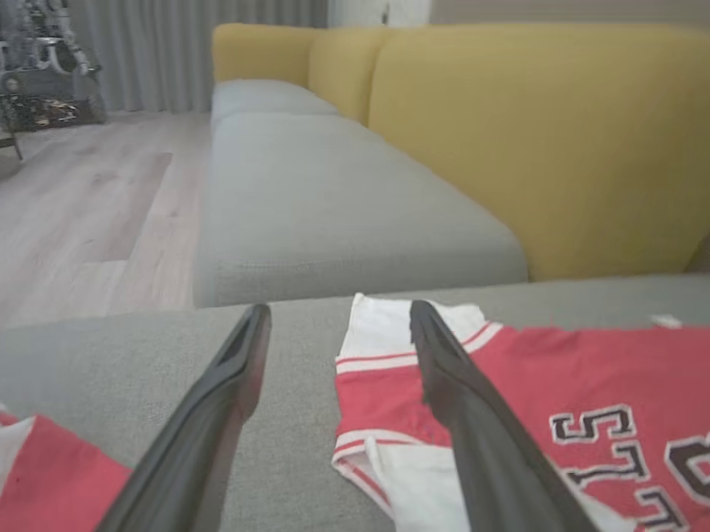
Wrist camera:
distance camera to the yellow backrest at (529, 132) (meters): 0.689
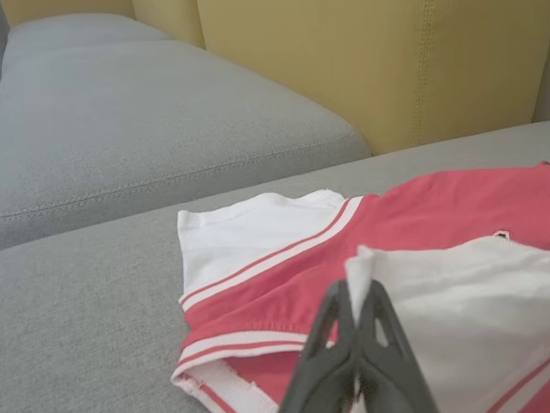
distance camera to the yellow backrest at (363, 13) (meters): 0.678
